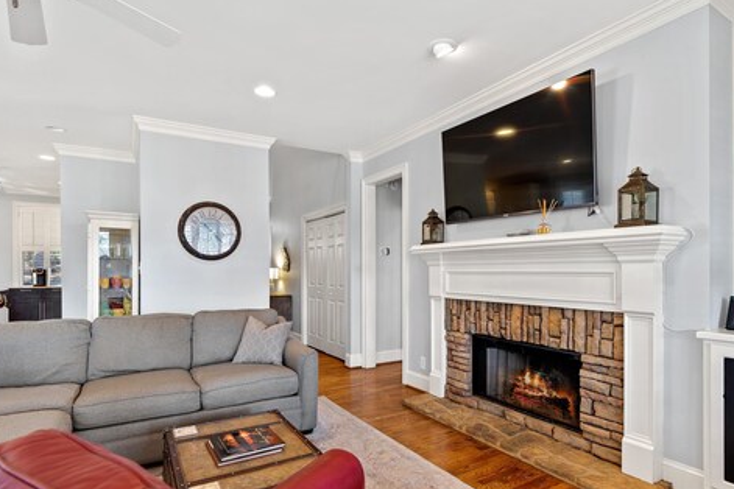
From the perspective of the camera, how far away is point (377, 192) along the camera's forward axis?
5534 millimetres

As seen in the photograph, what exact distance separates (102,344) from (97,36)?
197 centimetres

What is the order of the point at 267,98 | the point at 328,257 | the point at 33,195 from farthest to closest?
the point at 33,195
the point at 328,257
the point at 267,98

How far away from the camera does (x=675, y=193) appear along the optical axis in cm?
228

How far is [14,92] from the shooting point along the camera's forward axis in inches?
152

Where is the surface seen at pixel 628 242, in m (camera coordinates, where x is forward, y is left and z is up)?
(2.29, -1.43, 0.01)

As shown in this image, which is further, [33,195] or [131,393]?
[33,195]

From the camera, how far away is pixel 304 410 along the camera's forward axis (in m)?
3.10

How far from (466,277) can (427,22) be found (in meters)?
1.90

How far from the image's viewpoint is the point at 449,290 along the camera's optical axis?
3.78 m

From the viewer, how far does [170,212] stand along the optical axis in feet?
14.5

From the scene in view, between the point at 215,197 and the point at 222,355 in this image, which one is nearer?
the point at 222,355

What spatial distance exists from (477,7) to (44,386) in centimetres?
340

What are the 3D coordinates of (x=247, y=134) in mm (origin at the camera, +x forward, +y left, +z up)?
(4731, 1206, 1110)

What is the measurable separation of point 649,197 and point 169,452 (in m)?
2.72

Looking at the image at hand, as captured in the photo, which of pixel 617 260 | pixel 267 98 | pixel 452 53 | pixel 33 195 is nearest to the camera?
pixel 617 260

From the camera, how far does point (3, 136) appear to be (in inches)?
200

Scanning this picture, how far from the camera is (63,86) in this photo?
145 inches

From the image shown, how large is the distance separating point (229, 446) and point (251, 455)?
0.49 ft

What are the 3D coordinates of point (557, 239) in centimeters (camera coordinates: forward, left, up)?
(263, -118, 3)

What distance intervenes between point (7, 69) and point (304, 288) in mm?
4241

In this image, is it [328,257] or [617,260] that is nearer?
[617,260]

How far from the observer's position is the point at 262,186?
4.84m
